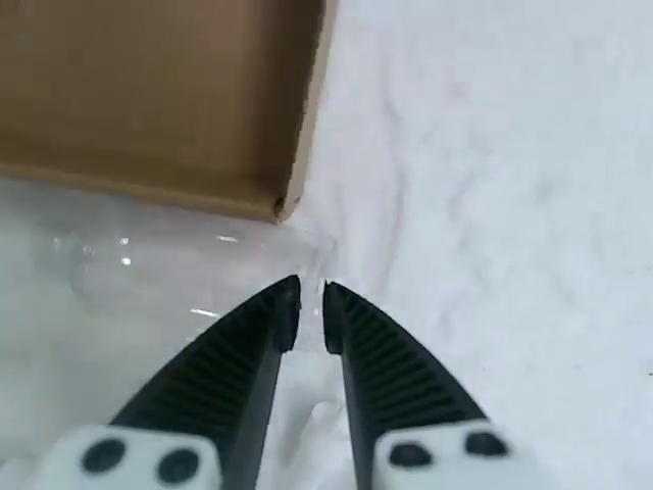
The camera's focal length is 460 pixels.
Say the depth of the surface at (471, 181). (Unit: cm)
About 17.8 cm.
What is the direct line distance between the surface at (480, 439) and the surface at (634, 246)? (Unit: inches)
About 5.5 in.
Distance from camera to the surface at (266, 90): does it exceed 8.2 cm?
Yes.
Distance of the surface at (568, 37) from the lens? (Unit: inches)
About 6.5 in.
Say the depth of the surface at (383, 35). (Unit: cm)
About 16.9 cm.
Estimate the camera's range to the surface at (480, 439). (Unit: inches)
About 3.0 in.
